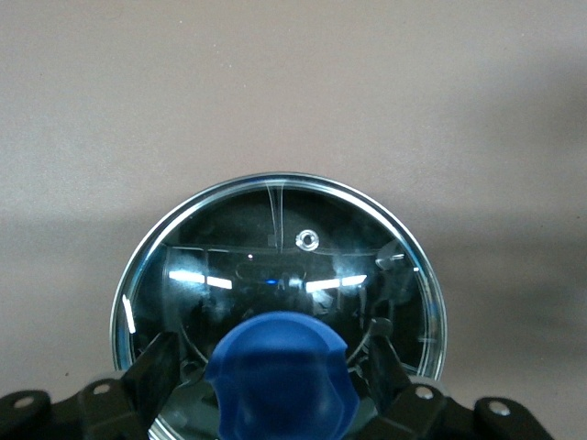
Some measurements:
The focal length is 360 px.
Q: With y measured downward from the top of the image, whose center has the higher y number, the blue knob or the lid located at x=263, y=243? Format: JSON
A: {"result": "the blue knob"}
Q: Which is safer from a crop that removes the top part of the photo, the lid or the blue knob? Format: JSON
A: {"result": "the blue knob"}
